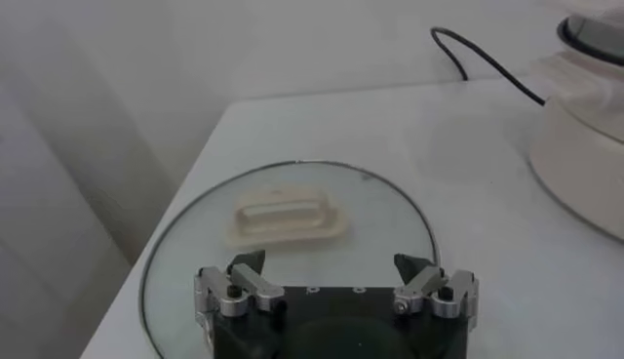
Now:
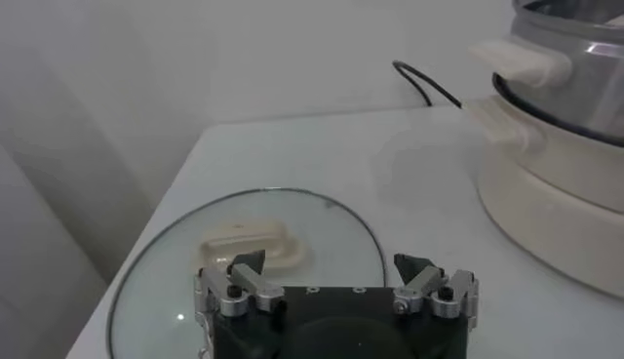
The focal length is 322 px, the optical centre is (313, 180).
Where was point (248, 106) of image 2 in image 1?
[274, 80]
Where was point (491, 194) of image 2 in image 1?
[550, 165]
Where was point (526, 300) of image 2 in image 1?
[598, 279]
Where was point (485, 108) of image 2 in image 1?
[551, 65]
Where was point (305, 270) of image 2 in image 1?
[346, 242]
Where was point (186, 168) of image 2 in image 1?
[212, 141]
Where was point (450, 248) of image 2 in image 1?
[504, 222]
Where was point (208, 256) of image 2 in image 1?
[243, 225]
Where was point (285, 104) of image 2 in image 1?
[313, 78]
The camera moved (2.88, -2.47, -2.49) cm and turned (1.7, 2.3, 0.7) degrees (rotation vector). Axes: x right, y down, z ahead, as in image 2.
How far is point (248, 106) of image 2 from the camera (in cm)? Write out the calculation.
In image 1: (274, 80)
Lens distortion: small
Without the rotation = (274, 80) rotated by (-1.7, -2.3, -0.7) degrees = (260, 90)
Disparity in y = 90 − 106 = -16 px
Pixels from centre = 90 − 180 = -90 px
Depth = (focal length × move down − pixels from centre × move ahead) ÷ disparity = (322 × (-2.47) − (-90) × (-2.49)) ÷ (-16) = (-795.34 − 224.1) ÷ (-16) = -1019.44 ÷ (-16) = 63.7 cm
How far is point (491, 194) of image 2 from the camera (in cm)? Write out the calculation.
In image 1: (550, 165)
Lens distortion: small
Without the rotation = (550, 165) rotated by (-1.7, -2.3, -0.7) degrees = (530, 172)
Disparity in x = 530 − 491 = 39 px
Pixels from centre = 530 − 313 = 217 px
Depth = (focal length × move right − pixels from centre × move ahead) ÷ disparity = (322 × 2.88 − 217 × (-2.49)) ÷ 39 = (927.36 − (-540.33)) ÷ 39 = 1467.69 ÷ 39 = 37.6 cm
